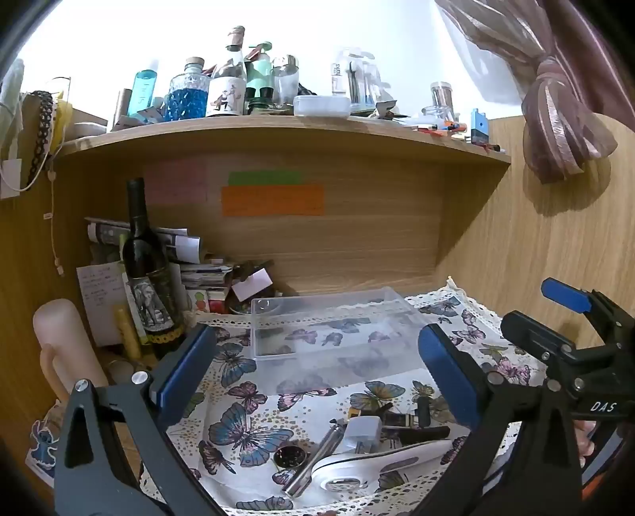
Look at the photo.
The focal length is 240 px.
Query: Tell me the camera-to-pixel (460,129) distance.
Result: 325 mm
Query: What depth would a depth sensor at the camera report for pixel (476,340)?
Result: 380 mm
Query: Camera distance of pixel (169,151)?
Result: 322 mm
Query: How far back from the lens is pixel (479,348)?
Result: 339 mm
